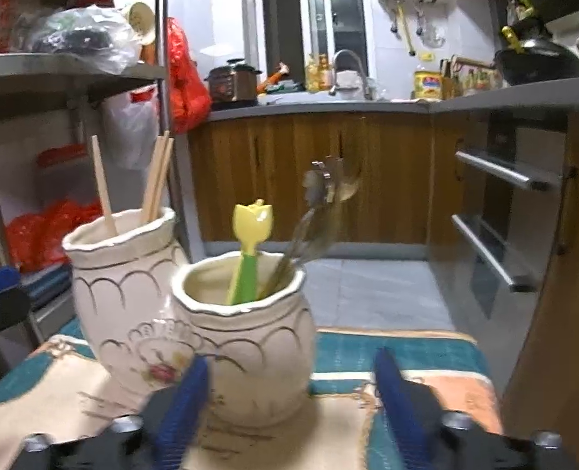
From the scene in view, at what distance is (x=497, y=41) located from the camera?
1347 mm

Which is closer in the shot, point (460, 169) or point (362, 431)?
point (362, 431)

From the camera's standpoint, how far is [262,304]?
0.541ft

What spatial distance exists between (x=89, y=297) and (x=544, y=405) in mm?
671

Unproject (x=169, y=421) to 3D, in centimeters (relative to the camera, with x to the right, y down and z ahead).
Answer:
(-3.1, 4.7, 7.1)

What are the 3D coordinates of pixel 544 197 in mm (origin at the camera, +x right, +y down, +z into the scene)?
(473, -87, 480)

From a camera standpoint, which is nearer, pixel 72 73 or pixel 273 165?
pixel 72 73

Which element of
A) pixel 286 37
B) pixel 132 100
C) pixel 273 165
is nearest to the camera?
pixel 132 100

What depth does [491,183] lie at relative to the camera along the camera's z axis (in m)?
0.75

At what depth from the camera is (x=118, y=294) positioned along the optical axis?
0.18 meters

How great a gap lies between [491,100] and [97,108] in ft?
3.82

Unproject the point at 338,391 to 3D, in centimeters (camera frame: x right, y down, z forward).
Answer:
(3.6, 11.4, 22.2)

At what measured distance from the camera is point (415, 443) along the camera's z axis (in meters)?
0.06

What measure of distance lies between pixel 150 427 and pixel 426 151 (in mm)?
1586

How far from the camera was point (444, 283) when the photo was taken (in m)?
1.22

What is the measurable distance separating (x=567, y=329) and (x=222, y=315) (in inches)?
21.26

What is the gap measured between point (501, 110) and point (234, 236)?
4.654 ft

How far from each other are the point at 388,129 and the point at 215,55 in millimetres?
1185

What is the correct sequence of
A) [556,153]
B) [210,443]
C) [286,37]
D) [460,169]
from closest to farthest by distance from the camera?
[210,443], [556,153], [460,169], [286,37]

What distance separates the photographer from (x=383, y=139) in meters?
1.45

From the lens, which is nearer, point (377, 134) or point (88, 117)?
point (88, 117)

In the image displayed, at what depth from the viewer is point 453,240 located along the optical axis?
1120 millimetres

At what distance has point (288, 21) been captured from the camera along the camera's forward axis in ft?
6.33
